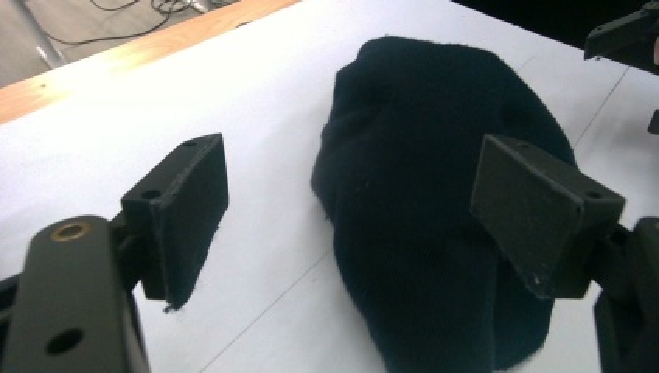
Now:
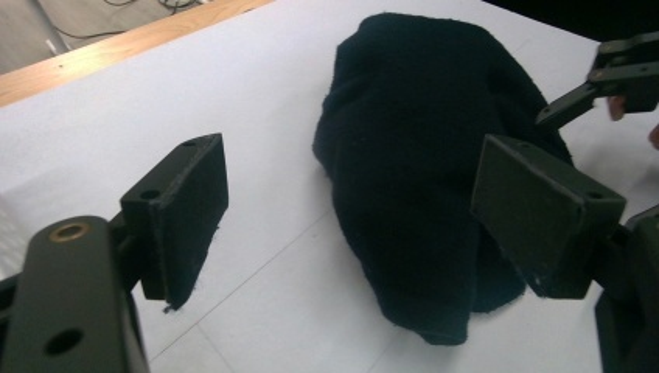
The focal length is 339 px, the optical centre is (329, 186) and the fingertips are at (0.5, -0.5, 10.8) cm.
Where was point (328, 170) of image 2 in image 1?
[328, 211]
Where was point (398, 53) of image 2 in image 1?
[404, 86]
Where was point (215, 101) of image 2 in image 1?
[207, 125]
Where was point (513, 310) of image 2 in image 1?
[532, 366]
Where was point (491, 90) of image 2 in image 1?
[506, 124]
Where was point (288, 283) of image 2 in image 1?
[285, 337]
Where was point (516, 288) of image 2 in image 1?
[534, 342]
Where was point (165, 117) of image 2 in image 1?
[154, 143]
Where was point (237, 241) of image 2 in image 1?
[230, 288]
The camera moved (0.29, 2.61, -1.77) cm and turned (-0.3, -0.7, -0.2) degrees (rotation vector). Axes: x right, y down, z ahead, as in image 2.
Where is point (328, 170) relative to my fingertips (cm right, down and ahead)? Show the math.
Match in image 1: (328, 211)
Lens distortion: small
With the camera's turn undone = (328, 211) rotated by (0.3, 0.7, 0.2) degrees = (332, 209)
Disparity in y = 209 - 170 = 39 px
Pixels from centre = 209 - 186 = 23 px
Depth = (focal length * move down - pixels from centre * move ahead) / disparity = (339 * 2.61 - 23 * (-1.77)) / 39 = (884.79 - (-40.71)) / 39 = 925.5 / 39 = 23.7 cm
Right of the camera = (x - centre x) * depth / focal length = (328 - 329) * 23.7 / 339 = -0.1 cm
Down from the camera = (y - centre y) * depth / focal length = (170 - 186) * 23.7 / 339 = -1.1 cm
From the fingertips = (right, down, depth) - fingertips = (-0.1, -1.1, 23.7) - (0.5, -0.5, 10.8) = (-0.6, -0.6, 12.9) cm
Between the fingers? no
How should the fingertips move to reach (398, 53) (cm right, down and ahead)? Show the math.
Match in image 1: (404, 86)
Lens distortion: small
With the camera's turn undone = (404, 86) rotated by (0.3, 0.7, 0.2) degrees = (409, 84)
Disparity in y = 84 - 53 = 31 px
Pixels from centre = 84 - 186 = -102 px
Depth = (focal length * move down - pixels from centre * move ahead) / disparity = (339 * 2.61 - (-102) * (-1.77)) / 31 = (884.79 - 180.54) / 31 = 704.25 / 31 = 22.7 cm
Right of the camera = (x - centre x) * depth / focal length = (398 - 329) * 22.7 / 339 = 4.6 cm
Down from the camera = (y - centre y) * depth / focal length = (53 - 186) * 22.7 / 339 = -8.9 cm
From the fingertips = (right, down, depth) - fingertips = (4.6, -8.9, 22.7) - (0.5, -0.5, 10.8) = (4.1, -8.4, 11.9) cm
Between the fingers? no
